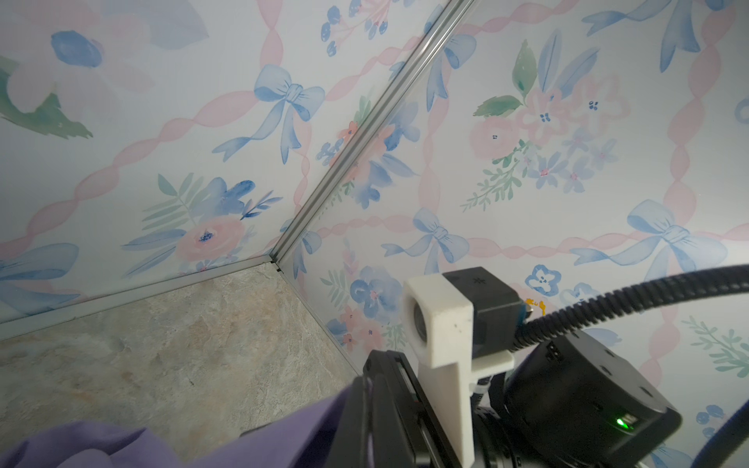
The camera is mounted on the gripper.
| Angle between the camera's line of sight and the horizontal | 18° |
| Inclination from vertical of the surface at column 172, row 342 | 90° |
